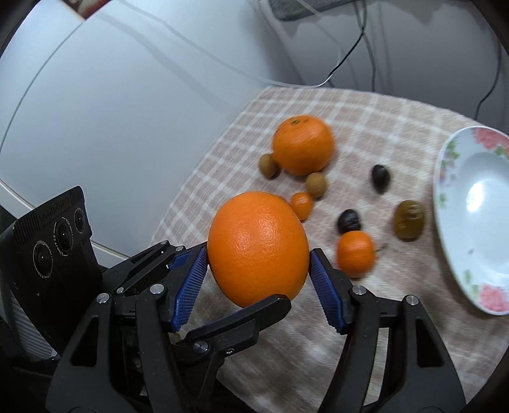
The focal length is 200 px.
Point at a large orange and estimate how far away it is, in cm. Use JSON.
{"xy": [257, 244], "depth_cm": 9.4}
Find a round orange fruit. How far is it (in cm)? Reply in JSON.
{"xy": [356, 247], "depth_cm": 12.7}
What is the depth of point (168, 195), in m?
0.361
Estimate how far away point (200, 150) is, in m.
0.374
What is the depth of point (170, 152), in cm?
33.5
